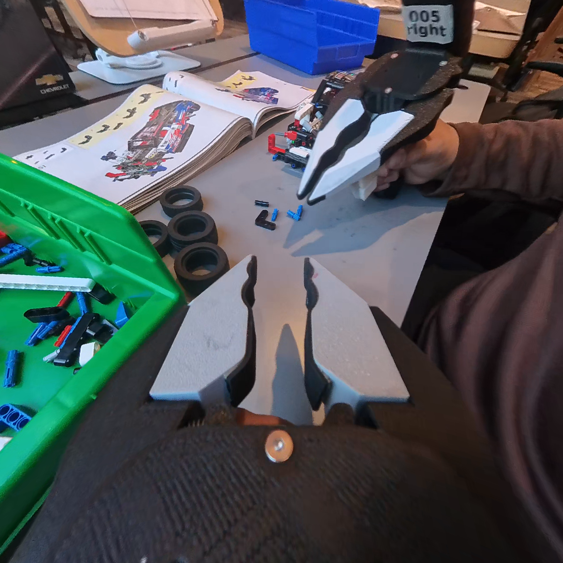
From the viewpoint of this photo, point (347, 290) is 10.3 centimetres away.
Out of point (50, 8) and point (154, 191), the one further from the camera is point (50, 8).
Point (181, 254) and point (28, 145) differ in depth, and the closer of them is point (181, 254).
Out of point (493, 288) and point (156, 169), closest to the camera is point (493, 288).
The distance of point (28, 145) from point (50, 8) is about 242.8 centimetres.
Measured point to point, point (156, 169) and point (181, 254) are 14.8 centimetres apart.
